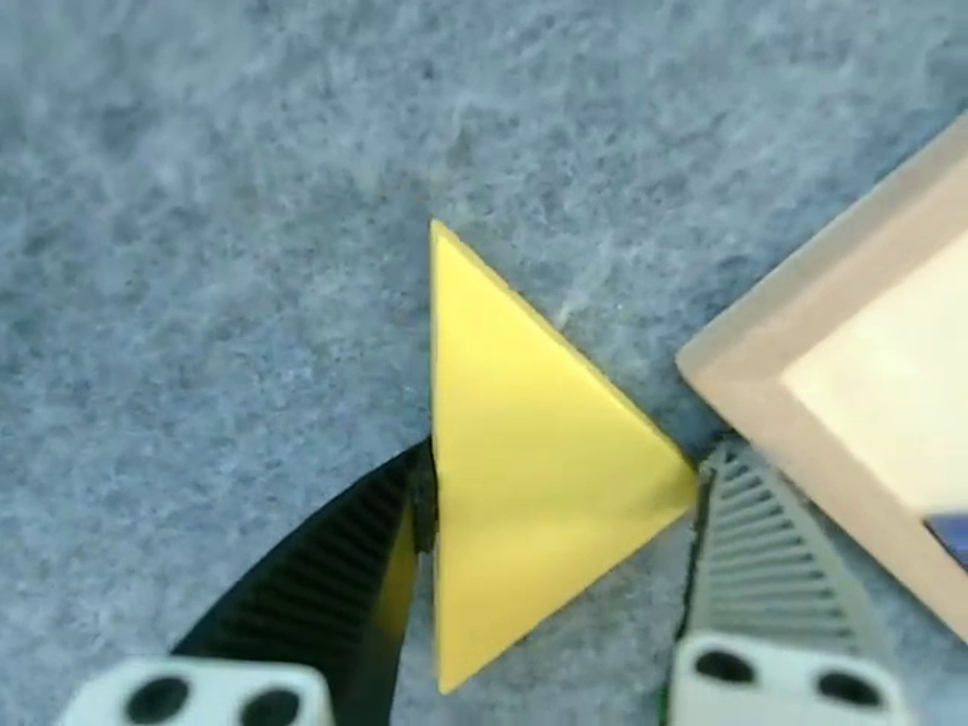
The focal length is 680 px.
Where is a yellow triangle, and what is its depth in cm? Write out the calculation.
Position in the image: (560, 480)
Endpoints: (434, 456), (681, 454)
Size in pixels = √((681 − 434)² + (456 − 454)²) = 247 px
True size ≈ 4.1 cm
Depth = focal length × true size ÷ size in pixels = 680 × 4.1 ÷ 247 = 11.3 cm
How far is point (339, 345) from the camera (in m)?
0.11
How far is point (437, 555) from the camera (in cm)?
12.5
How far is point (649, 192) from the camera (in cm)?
9.7
